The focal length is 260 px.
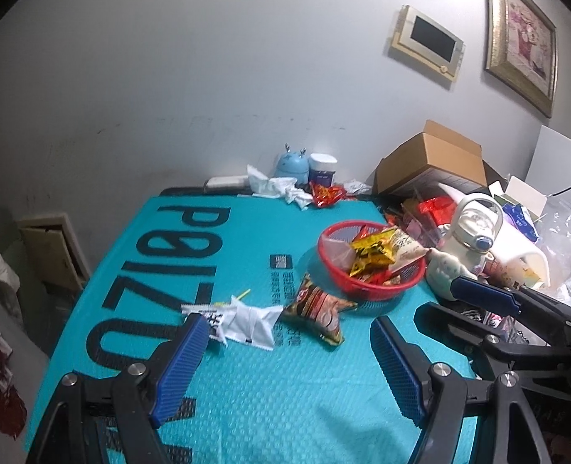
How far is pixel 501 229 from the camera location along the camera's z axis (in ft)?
1.142

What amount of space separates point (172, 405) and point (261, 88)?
65.4 cm

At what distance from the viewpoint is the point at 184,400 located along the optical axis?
0.718 ft

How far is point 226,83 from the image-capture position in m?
0.549

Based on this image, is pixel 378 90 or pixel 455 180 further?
pixel 378 90

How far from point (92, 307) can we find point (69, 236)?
660mm

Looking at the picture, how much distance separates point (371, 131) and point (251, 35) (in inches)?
16.26

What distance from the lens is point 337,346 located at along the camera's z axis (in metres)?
0.303

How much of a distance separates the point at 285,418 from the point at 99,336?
0.867ft

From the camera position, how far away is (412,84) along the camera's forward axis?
57.0 centimetres

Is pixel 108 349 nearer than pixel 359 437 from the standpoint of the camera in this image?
No

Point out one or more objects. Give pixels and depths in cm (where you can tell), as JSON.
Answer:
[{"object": "brown-red snack packet", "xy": [319, 310], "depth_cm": 30.2}, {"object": "red plastic basket", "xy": [329, 239]}, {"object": "teal bubble-wrap mat", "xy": [288, 416], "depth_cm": 21.9}]

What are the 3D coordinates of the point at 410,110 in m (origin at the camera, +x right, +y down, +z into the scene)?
(0.356, -0.356, 0.615)

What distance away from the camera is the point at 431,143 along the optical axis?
1.619 ft

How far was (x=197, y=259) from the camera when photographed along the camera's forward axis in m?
0.420

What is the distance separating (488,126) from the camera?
0.631 m

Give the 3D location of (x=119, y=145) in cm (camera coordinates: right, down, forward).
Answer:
(-47.2, -25.6, 58.8)

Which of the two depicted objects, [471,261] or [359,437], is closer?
[359,437]
